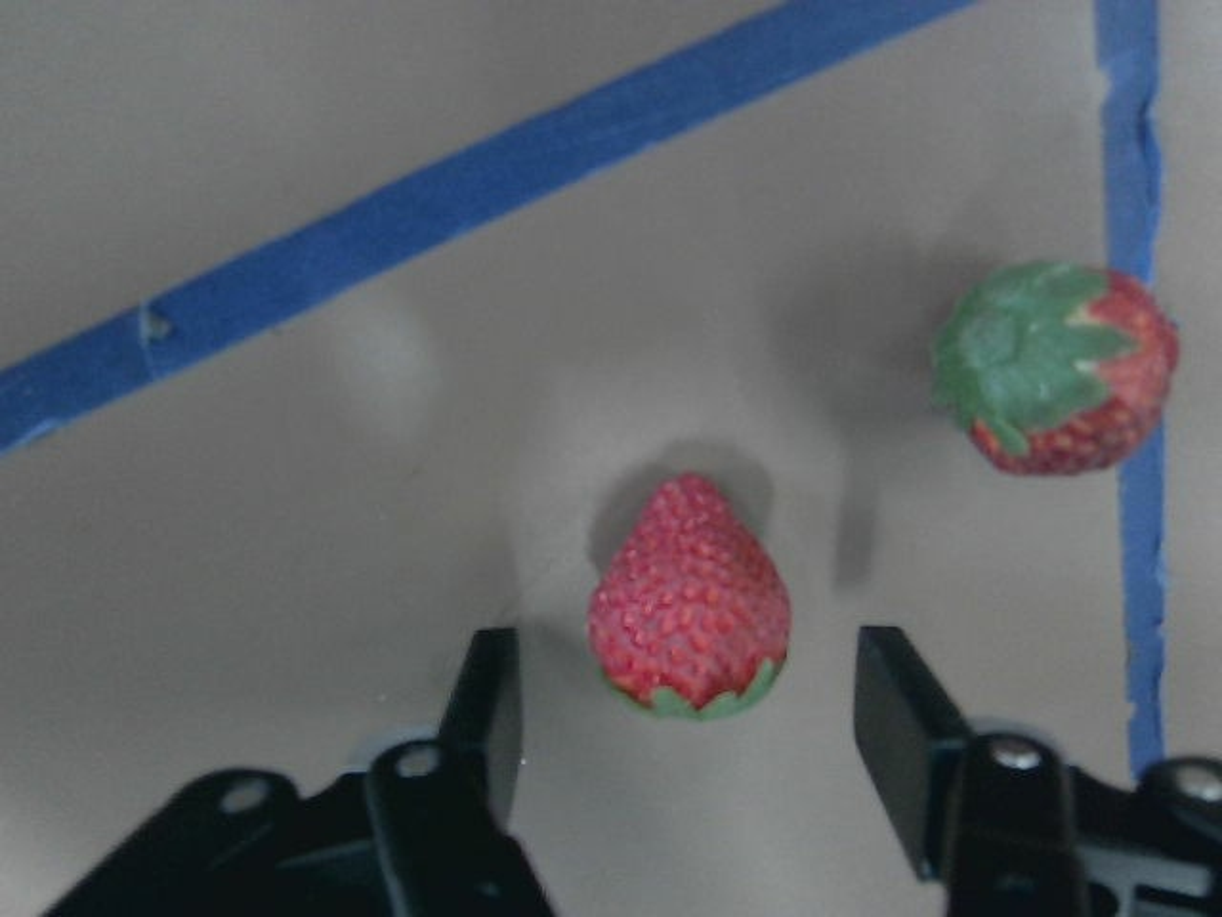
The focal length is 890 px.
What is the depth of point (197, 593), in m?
0.134
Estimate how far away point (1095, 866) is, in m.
0.096
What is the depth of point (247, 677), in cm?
14.4
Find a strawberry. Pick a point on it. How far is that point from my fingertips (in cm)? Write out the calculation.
Where the fingertips would meet: at (689, 672), depth: about 15.9 cm
Strawberry: at (1058, 354), depth: about 11.9 cm
Forward = object depth - fingertip depth = 11.9 - 15.9 = -4.0 cm
Right of the fingertips: about 4.6 cm
Down from the fingertips: about -5.2 cm
Total distance = sqrt(forward^2 + right^2 + down^2) = sqrt((-4.0)^2 + 4.6^2 + (-5.2)^2) = 8.0 cm
